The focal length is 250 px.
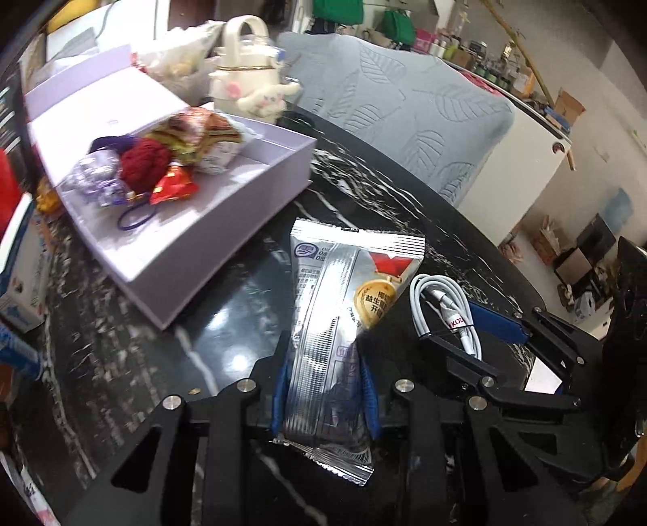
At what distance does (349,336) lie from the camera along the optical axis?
0.088 m

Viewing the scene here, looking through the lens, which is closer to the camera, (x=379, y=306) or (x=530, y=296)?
(x=379, y=306)

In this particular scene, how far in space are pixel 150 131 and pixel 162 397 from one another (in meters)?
0.254

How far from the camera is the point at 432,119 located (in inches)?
14.57

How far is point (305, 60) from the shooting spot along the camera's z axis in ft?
1.622

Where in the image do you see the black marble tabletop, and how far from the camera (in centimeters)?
[134, 364], 13.0 centimeters

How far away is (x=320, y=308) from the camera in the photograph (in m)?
0.091

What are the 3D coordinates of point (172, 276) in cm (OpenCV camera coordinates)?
(-9.7, 0.2, 14.1)

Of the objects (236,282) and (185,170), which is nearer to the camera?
(236,282)

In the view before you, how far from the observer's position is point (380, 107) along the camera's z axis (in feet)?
1.385

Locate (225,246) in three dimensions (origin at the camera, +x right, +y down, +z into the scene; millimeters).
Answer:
(-77, -21, 184)

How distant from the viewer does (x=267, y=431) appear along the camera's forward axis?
6.4 centimetres

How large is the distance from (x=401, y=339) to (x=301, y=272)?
0.118 m

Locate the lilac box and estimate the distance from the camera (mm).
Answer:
[210, 239], 163 mm

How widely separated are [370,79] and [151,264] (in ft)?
1.798

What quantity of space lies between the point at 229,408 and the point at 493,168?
1638 mm

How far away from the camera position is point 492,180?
3.852 feet

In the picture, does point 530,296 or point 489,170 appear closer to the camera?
point 530,296

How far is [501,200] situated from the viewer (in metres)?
1.197

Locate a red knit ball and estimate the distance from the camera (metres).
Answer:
[146, 166], 0.177 metres
